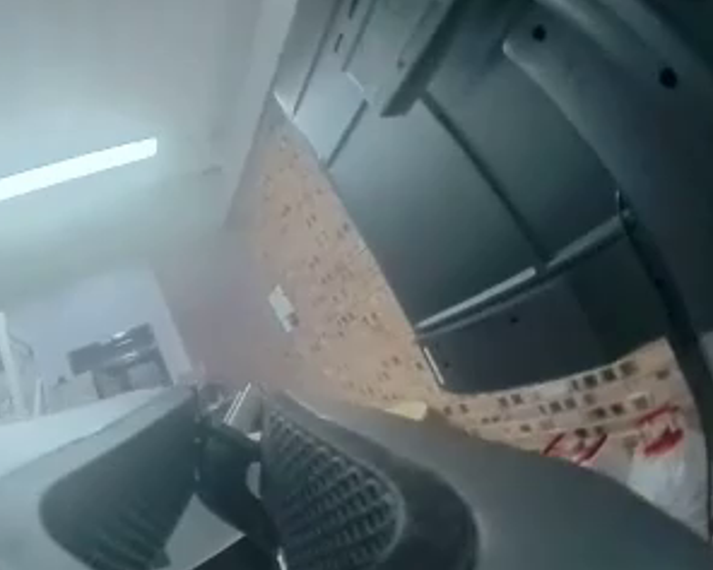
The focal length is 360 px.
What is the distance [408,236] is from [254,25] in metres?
1.82

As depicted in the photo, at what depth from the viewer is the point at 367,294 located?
1802mm

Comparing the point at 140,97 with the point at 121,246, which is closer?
the point at 140,97

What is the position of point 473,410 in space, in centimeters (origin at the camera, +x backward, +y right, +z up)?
(-156.4, 49.0, -51.4)

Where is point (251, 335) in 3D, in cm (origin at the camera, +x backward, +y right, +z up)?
(-327.0, -93.2, -48.4)

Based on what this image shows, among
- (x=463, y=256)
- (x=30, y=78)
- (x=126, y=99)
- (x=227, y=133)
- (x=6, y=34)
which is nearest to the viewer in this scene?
(x=463, y=256)

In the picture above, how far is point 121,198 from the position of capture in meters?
2.24

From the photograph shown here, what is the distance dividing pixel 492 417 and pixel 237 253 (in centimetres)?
214.1

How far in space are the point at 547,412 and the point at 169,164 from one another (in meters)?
2.54

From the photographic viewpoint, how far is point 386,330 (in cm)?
180.9

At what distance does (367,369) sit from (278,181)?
1.15 metres

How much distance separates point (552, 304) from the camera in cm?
38.7

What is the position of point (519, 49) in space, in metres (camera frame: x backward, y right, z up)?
(-0.289, 0.158, 0.197)

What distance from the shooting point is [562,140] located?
31.1 cm

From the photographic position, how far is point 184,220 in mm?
2900

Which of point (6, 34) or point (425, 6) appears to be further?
point (6, 34)

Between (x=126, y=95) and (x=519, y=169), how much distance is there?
200.8 cm

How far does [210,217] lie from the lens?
117.03 inches

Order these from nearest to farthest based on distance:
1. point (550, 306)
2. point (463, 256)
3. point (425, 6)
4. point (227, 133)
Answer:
point (425, 6)
point (550, 306)
point (463, 256)
point (227, 133)

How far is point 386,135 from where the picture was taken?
484 mm

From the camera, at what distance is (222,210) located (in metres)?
2.71

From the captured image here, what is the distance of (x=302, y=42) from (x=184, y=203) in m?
2.56
